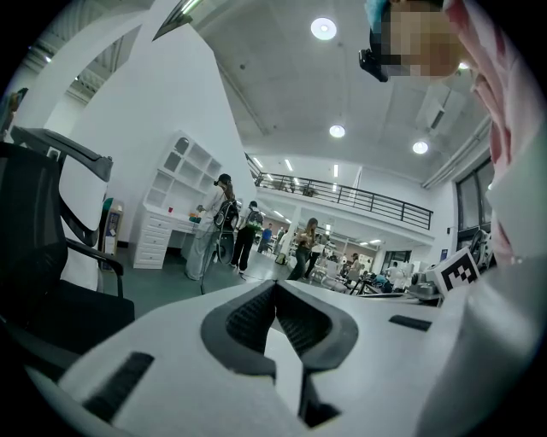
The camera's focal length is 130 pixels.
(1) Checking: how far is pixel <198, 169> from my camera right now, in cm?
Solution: 180.2
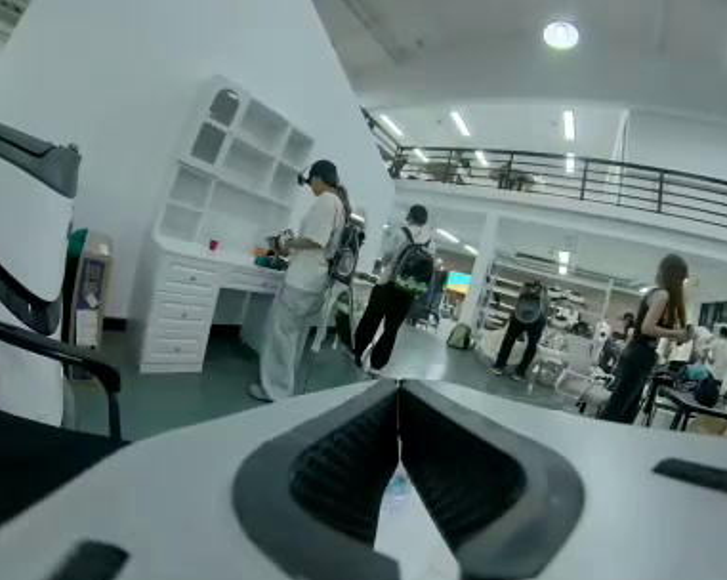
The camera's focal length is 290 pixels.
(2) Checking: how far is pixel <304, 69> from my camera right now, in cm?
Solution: 200.2
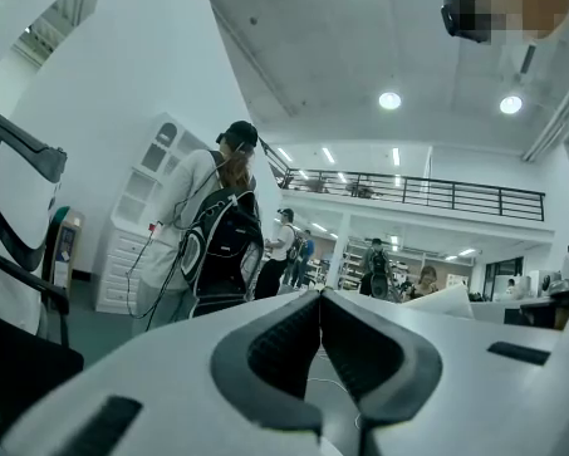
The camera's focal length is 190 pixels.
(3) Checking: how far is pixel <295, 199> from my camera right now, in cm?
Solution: 543.9
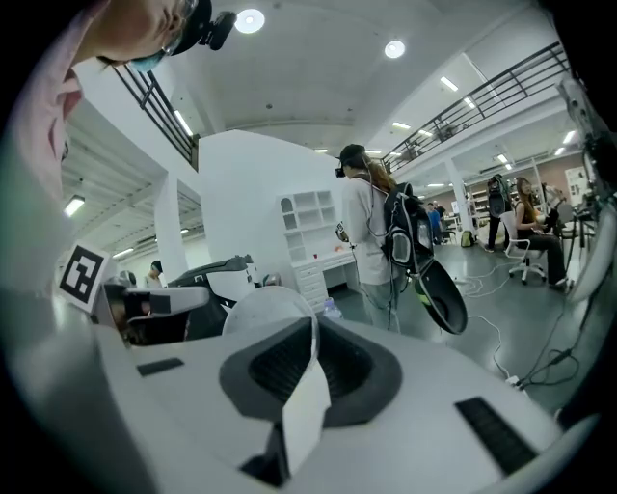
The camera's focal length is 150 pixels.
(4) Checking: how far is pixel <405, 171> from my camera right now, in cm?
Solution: 387.5
